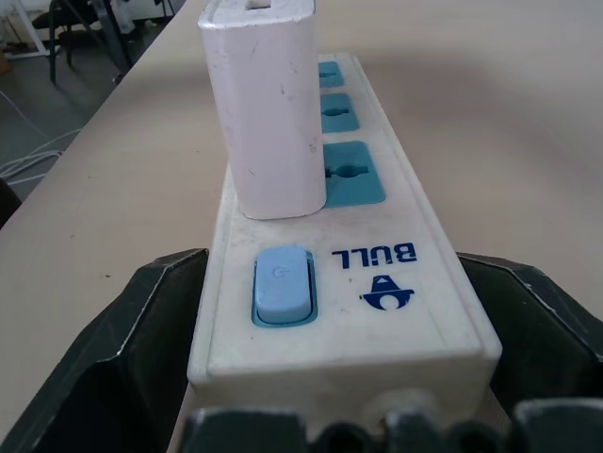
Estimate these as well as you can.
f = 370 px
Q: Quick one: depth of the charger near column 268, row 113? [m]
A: 0.072 m
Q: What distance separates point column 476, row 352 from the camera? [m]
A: 0.061 m
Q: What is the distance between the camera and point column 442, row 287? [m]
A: 0.070 m
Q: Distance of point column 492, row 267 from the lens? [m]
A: 0.079 m
